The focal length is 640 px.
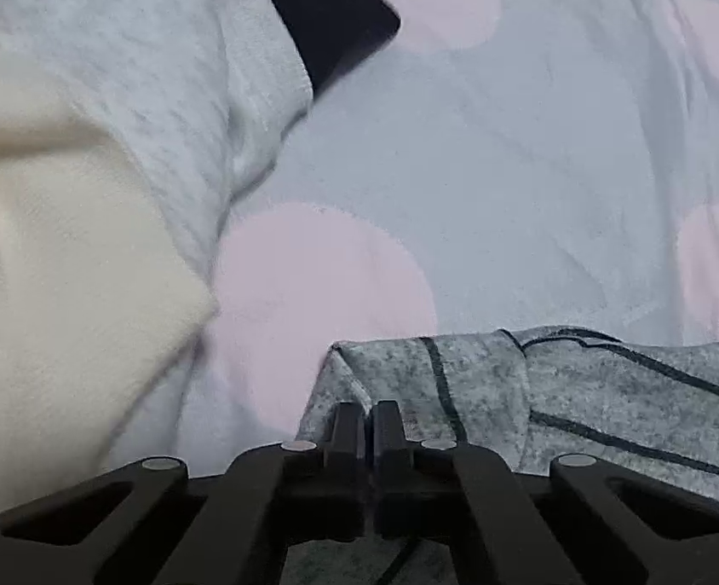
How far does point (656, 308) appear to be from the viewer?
0.22 metres

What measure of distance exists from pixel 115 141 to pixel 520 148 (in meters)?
0.14

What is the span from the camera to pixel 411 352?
15.6 centimetres

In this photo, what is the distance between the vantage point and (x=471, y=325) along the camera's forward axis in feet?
0.65

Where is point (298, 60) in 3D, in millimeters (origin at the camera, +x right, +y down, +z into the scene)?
(-19, -72, 190)

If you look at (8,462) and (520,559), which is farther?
(8,462)

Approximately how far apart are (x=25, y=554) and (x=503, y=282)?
0.17 meters

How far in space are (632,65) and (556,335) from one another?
6.23 inches

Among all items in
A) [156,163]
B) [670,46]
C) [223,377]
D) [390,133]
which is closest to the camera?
[156,163]

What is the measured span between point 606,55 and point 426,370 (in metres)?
0.18

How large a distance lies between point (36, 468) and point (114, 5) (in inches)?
4.75

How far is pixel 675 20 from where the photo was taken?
280 mm

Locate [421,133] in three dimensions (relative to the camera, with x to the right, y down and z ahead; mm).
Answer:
(21, -55, 216)

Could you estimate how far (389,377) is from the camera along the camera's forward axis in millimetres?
154

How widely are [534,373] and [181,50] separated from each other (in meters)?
0.12

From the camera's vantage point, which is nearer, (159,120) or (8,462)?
(8,462)

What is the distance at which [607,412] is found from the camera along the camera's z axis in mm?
169

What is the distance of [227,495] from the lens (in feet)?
0.28

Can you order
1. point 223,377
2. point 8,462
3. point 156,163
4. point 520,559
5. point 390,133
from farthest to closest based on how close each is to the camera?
point 390,133 > point 223,377 > point 156,163 > point 8,462 > point 520,559

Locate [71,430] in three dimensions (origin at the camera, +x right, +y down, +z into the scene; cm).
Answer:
(-6.2, 3.0, 12.5)

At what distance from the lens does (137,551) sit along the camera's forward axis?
75 mm

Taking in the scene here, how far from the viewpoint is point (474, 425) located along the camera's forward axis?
0.15 m

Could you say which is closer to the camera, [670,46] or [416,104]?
[416,104]
